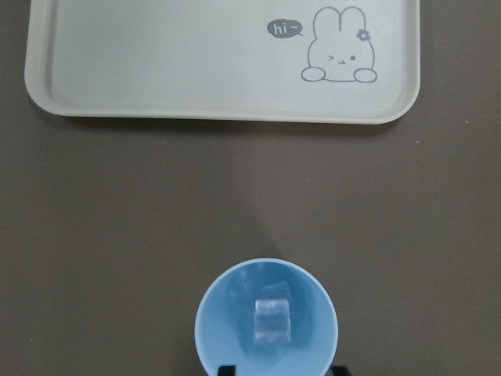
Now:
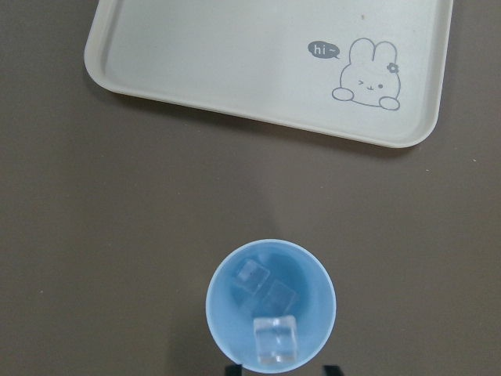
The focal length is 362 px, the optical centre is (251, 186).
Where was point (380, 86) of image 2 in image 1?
[353, 58]
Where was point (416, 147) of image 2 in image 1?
[402, 118]
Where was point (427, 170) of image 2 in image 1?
[417, 141]
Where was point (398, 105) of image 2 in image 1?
[375, 75]
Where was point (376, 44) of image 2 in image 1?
[341, 11]
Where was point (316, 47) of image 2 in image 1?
[276, 26]
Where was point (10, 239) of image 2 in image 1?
out of view
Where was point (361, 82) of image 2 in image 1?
[331, 57]
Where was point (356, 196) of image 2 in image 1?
[345, 183]
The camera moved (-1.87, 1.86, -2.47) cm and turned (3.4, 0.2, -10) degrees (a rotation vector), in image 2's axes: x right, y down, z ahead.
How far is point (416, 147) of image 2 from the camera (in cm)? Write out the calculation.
Match in image 1: (402, 118)
Lens distortion: small
With the camera's turn undone = (402, 118) rotated by (-3.4, -0.2, 10) degrees = (407, 167)
Shift in y = 167 - 147 = 20 px
Pixels from centre = 167 - 186 = -19 px
Depth = (focal length * move down - pixels from centre * move ahead) / shift = (362 * 1.86 - (-19) * (-2.47)) / 20 = (673.32 - 46.93) / 20 = 626.39 / 20 = 31.3 cm
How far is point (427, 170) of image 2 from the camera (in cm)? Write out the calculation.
Match in image 1: (417, 141)
Lens distortion: small
With the camera's turn undone = (417, 141) rotated by (-3.4, -0.2, 10) degrees = (418, 192)
Shift in y = 192 - 170 = 22 px
Pixels from centre = 192 - 186 = 6 px
Depth = (focal length * move down - pixels from centre * move ahead) / shift = (362 * 1.86 - 6 * (-2.47)) / 22 = (673.32 - (-14.82)) / 22 = 688.14 / 22 = 31.3 cm
